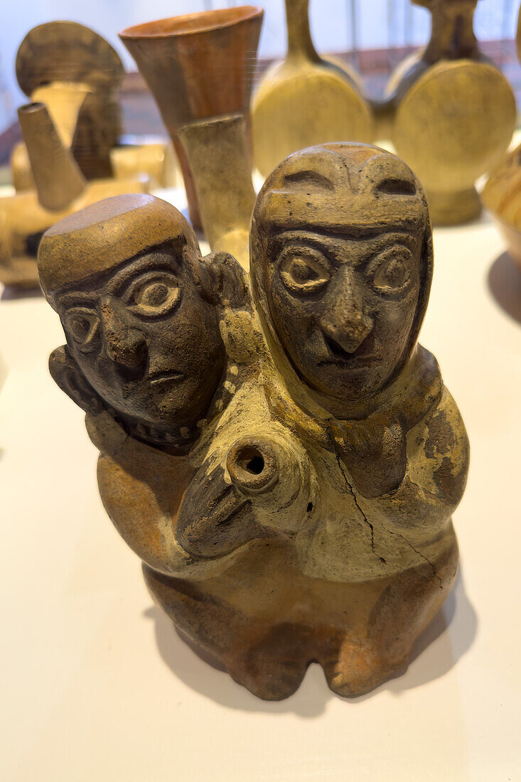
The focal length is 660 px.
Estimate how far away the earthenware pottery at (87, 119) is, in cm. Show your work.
Edge pixels: (36, 26), (31, 188)
Real size ~ 16.0 cm
Size in the image = sqrt((36 - 31)**2 + (188 - 26)**2) = 162 px
Depth = focal length * real size / size in the image = 660 * 16.0 / 162 = 65.2 cm
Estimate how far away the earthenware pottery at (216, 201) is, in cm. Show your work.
Edge pixels: (217, 118), (247, 270)
Real size ~ 7.0 cm
Size in the image = sqrt((247 - 217)**2 + (270 - 118)**2) = 155 px
Depth = focal length * real size / size in the image = 660 * 7.0 / 155 = 29.8 cm
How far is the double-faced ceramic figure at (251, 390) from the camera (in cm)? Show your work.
Edge pixels: (289, 156), (286, 698)
Real size ~ 17.3 cm
Size in the image = sqrt((289 - 286)**2 + (698 - 156)**2) = 542 px
Depth = focal length * real size / size in the image = 660 * 17.3 / 542 = 21.1 cm
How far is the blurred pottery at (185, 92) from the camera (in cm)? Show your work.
Edge pixels: (123, 30), (202, 232)
Real size ~ 16.3 cm
Size in the image = sqrt((202 - 123)**2 + (232 - 30)**2) = 217 px
Depth = focal length * real size / size in the image = 660 * 16.3 / 217 = 49.6 cm
